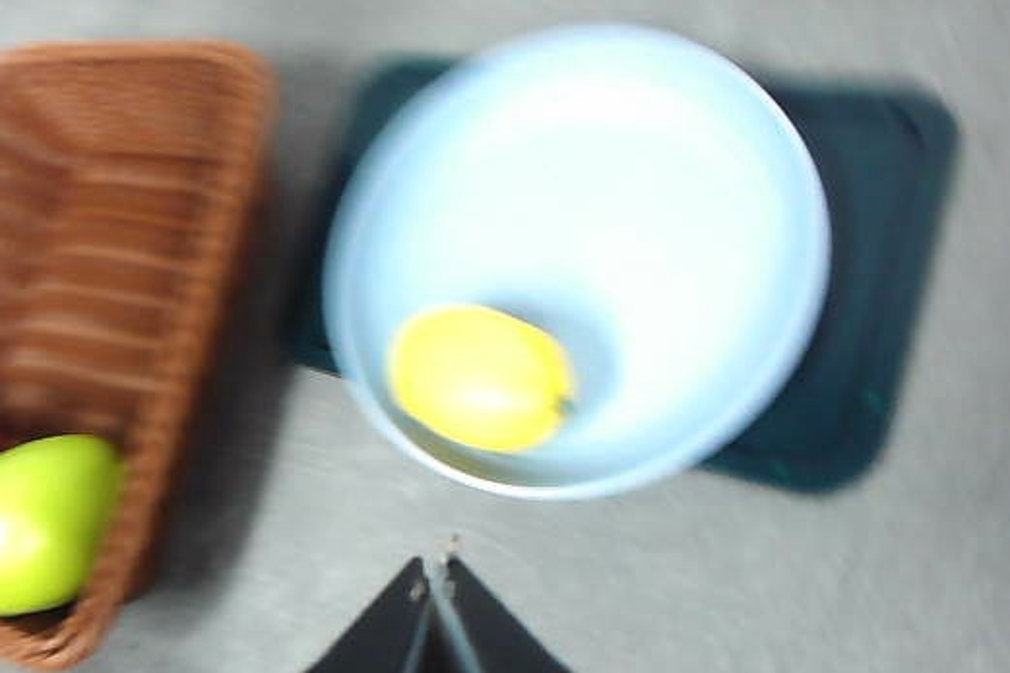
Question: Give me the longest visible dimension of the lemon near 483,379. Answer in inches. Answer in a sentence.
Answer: From one end to the other, the lemon near 483,379 is roughly 3.0 in.

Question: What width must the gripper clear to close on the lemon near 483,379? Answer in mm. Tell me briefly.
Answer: The breadth of the lemon near 483,379 is about 52 mm.

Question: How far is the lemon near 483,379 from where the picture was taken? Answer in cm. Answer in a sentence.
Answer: The lemon near 483,379 has a depth from the camera of 31.9 cm.

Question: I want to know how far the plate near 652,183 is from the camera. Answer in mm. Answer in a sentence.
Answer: The range from the camera to the plate near 652,183 is 367 mm.

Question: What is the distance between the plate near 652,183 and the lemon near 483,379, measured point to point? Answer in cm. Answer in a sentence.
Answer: A straight line from the plate near 652,183 to the lemon near 483,379 would be 12.1 cm long.

